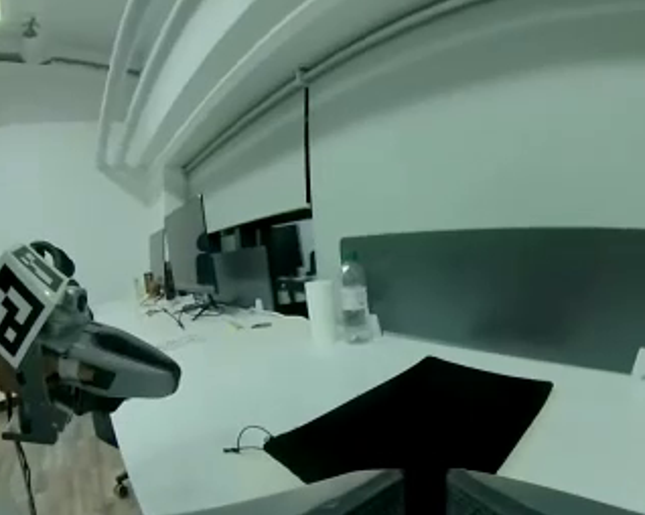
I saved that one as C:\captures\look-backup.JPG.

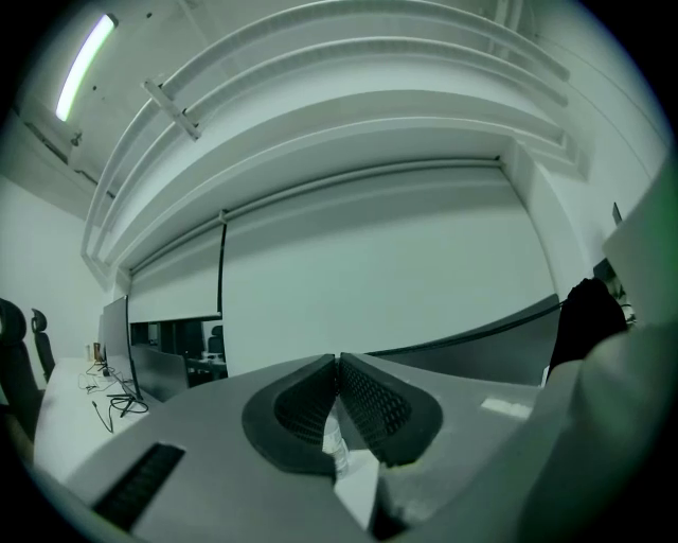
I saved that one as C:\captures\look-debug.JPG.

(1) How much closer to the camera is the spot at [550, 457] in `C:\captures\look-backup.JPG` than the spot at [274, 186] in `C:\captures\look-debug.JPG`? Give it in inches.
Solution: 21.5
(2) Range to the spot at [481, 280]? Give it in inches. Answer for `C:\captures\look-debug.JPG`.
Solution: 20.7
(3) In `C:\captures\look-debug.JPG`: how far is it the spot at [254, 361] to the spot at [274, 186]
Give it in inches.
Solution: 33.8
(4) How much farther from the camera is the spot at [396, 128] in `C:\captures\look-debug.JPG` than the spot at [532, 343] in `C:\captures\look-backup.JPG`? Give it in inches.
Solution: 3.6
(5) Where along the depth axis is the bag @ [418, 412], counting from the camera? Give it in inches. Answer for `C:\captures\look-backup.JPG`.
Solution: 13.9
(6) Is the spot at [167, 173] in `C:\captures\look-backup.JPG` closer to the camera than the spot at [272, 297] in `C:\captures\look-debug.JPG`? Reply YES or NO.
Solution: NO
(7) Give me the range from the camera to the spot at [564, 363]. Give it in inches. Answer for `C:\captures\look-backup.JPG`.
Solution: 15.4
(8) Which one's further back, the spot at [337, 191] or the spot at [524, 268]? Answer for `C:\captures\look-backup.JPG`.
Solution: spot at [337, 191]
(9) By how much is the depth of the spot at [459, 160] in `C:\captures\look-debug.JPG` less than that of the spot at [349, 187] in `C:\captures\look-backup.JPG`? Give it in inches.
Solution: 20.8
